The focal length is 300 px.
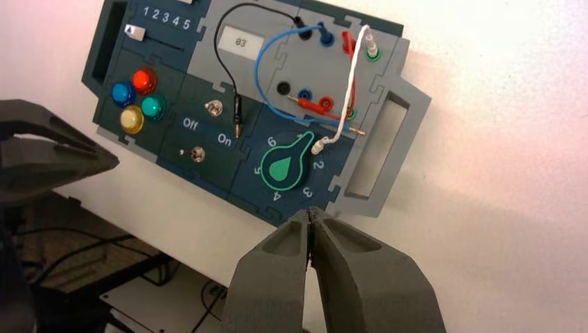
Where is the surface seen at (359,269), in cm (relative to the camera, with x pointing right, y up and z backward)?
(1.8, -2.8, -7.8)

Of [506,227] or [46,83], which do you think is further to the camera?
[46,83]

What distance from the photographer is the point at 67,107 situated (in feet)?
1.583

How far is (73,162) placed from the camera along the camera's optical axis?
21.0 cm

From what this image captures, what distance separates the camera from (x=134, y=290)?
0.652m

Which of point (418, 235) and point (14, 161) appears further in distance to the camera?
point (418, 235)

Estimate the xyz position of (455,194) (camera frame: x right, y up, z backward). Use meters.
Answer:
(0.181, -0.033, -0.327)

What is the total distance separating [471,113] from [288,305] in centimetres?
33.2

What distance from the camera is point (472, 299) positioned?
324 mm

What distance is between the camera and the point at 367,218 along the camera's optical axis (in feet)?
1.167

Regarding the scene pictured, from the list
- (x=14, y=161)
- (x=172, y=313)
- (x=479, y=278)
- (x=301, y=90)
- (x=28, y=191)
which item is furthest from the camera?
(x=172, y=313)

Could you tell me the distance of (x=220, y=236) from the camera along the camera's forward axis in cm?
41.8

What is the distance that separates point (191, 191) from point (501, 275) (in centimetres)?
40.0

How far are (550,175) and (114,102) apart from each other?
489 mm

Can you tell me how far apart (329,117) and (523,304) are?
0.286 metres

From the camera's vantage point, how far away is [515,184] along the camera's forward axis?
30.9 cm

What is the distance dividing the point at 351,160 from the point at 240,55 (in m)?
0.158

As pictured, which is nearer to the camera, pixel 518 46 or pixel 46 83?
pixel 518 46

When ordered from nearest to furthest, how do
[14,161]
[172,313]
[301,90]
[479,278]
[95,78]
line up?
[14,161], [301,90], [479,278], [95,78], [172,313]

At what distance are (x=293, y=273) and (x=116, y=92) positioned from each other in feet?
1.179

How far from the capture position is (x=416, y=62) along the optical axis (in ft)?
1.113

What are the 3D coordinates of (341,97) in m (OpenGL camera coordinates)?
(0.046, 0.064, -0.278)

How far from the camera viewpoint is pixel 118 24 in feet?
1.182
